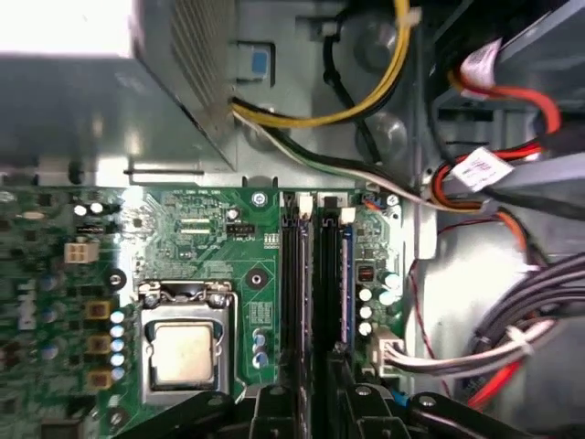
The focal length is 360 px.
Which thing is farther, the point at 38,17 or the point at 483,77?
the point at 483,77

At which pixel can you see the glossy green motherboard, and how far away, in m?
[239, 257], 0.197 m

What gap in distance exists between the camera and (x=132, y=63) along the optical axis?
58 mm

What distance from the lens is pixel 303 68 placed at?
207 mm

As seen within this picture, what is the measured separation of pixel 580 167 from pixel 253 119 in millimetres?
132

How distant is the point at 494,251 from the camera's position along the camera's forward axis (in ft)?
0.723

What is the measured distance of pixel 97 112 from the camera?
0.085 meters

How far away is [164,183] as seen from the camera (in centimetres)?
19.6

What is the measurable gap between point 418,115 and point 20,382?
263 millimetres

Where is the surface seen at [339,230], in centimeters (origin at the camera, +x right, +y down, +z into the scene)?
(2.5, 0.3, 18.5)

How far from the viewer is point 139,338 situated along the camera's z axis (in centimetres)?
19.1

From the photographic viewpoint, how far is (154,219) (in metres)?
0.194

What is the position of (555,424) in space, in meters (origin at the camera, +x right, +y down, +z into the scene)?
(0.167, 0.126, 0.226)

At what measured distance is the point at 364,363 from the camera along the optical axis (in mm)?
190

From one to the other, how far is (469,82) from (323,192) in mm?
86

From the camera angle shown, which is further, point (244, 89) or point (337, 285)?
point (244, 89)

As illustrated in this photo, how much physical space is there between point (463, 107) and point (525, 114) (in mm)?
40

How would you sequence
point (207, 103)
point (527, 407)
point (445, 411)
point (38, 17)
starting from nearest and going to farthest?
point (38, 17) < point (445, 411) < point (207, 103) < point (527, 407)
